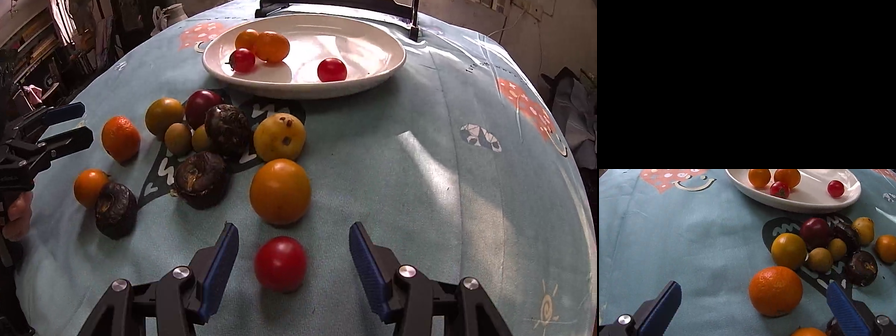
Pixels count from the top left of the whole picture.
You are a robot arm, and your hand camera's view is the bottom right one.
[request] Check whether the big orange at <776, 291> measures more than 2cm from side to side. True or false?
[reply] true
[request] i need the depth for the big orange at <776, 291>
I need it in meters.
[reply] 0.131m
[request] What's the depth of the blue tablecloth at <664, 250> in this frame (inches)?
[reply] 7.7in
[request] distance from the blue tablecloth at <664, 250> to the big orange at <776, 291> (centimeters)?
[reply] 14.0cm
